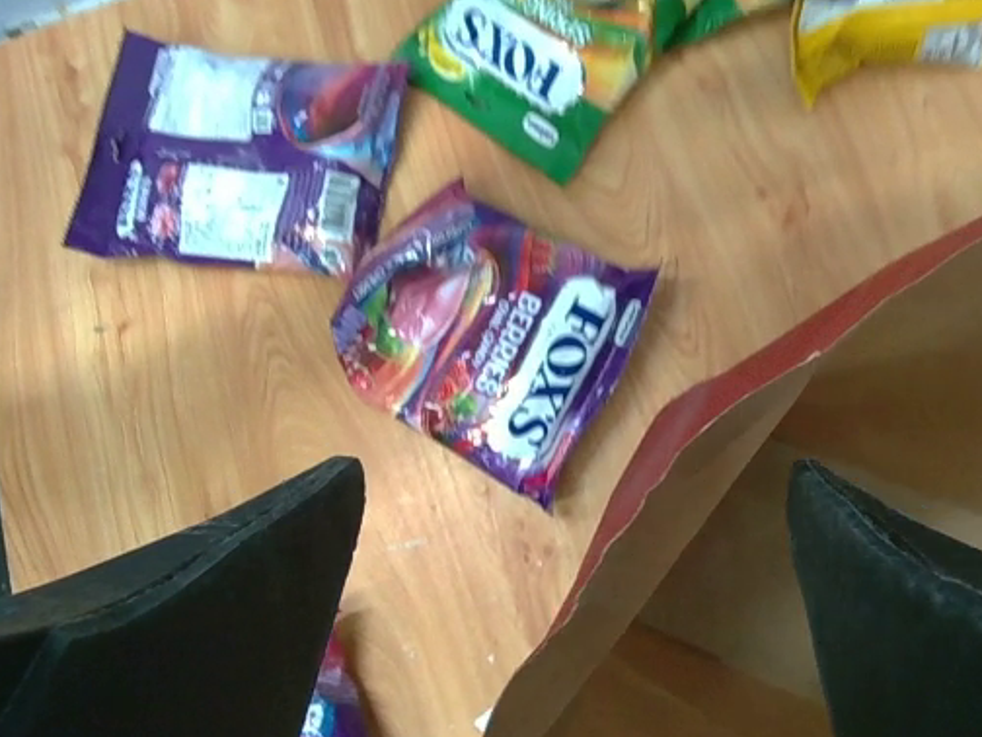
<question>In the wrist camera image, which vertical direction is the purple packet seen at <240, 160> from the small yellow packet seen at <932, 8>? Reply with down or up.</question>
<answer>down</answer>
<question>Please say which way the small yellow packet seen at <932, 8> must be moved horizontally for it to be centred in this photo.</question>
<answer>left</answer>
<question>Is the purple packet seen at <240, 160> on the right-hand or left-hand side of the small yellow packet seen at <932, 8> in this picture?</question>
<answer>left</answer>
